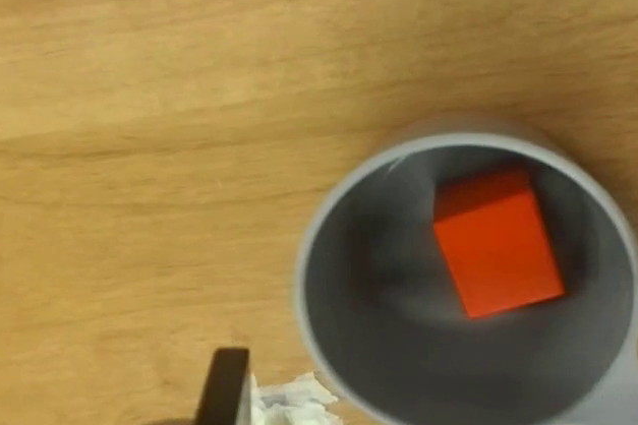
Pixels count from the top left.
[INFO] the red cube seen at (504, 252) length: 0.040 m
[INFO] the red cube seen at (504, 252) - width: 0.028 m
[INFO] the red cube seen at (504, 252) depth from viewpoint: 0.205 m
